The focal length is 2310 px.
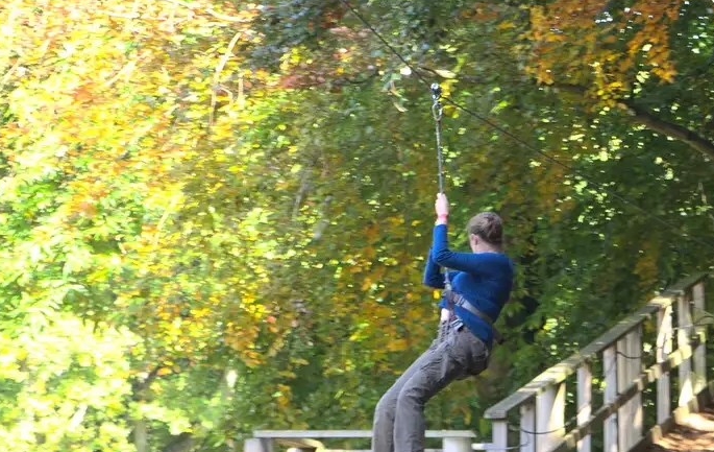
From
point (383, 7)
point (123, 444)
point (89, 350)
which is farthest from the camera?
point (123, 444)

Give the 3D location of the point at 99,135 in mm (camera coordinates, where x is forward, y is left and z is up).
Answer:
(21646, 2388, 841)

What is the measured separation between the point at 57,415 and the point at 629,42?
2626cm

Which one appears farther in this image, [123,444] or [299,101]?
[123,444]

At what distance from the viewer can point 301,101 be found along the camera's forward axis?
2075cm

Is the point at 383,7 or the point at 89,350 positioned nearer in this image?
the point at 383,7

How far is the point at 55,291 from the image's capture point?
1089 inches

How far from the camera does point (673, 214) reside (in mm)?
22340

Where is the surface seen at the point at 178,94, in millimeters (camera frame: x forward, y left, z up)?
(21398, 1636, 1207)

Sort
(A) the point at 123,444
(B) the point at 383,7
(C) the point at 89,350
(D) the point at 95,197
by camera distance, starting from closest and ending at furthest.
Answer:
1. (B) the point at 383,7
2. (D) the point at 95,197
3. (C) the point at 89,350
4. (A) the point at 123,444

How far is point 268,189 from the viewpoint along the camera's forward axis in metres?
20.4

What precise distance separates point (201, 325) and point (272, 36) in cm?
276

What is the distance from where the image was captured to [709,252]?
22102 millimetres

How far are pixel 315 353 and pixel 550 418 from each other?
6.04 m

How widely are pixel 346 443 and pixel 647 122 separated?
171 inches

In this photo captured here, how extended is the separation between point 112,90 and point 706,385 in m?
6.44

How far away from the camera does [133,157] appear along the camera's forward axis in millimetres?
21880

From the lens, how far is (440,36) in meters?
19.4

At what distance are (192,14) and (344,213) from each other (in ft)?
9.43

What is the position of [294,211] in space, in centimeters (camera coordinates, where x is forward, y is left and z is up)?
(2035, 55, 13)

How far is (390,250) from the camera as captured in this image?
2010cm

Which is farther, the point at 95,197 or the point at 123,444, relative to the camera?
the point at 123,444

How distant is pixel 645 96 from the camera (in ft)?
71.6
